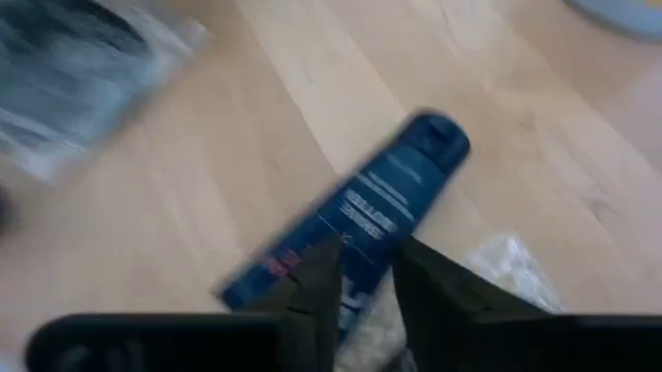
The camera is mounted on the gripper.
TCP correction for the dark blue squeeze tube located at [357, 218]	0.3 centimeters to the left, 0.8 centimeters up
